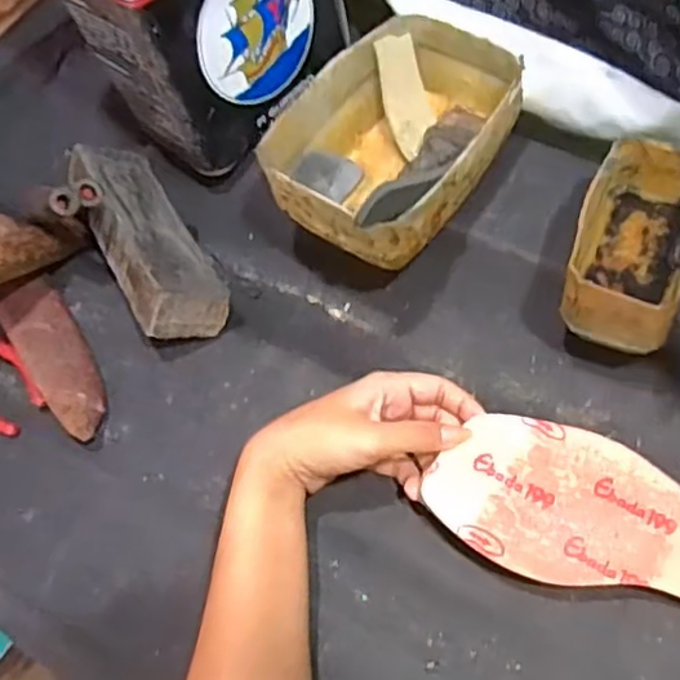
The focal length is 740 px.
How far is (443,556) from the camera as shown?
16.96 inches

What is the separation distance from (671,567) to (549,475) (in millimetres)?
80

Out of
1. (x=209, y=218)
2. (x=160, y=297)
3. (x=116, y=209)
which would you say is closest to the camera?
(x=160, y=297)

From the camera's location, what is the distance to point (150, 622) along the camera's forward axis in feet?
1.45

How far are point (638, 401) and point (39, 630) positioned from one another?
15.06 inches

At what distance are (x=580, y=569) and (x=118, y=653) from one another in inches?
10.03

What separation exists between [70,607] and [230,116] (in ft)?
1.11

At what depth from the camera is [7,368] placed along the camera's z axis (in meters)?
0.54

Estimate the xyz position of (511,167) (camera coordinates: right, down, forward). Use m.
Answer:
(0.130, -0.128, 0.536)

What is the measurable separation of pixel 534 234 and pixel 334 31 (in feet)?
0.75

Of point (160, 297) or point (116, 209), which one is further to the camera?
point (116, 209)

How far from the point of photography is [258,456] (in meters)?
0.41

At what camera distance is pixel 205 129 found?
553 mm

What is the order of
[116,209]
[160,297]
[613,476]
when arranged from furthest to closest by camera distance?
[116,209] > [160,297] > [613,476]

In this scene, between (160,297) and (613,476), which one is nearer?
(613,476)

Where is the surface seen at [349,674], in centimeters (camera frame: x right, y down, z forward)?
(0.8, 17.8, 40.2)

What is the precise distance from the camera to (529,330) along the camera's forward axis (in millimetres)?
507

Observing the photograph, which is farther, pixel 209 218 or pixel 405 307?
pixel 209 218

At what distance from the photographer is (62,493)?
0.49m

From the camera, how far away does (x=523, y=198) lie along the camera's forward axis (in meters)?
0.53

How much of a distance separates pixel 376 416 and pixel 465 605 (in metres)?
0.12

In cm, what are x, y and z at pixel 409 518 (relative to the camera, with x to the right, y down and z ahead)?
(4.5, 10.6, 44.4)

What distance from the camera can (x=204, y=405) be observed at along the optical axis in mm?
501
